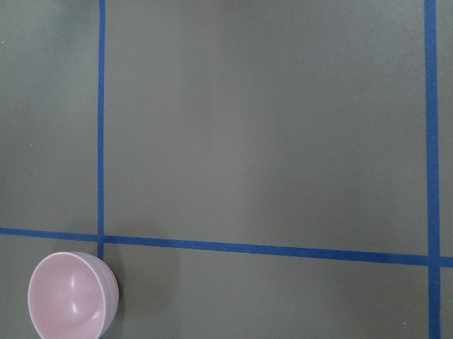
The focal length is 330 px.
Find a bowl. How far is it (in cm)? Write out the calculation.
Position in the image: (73, 287)
Endpoints: (27, 295), (118, 295)
Size in the image = 118 - 27 = 91 px
Actual size ≈ 12.0 cm
Depth = focal length × actual size / size in the image = 330 × 12.0 / 91 = 43.5 cm
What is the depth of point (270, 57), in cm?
37.4
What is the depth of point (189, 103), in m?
0.407
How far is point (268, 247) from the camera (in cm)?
36.8
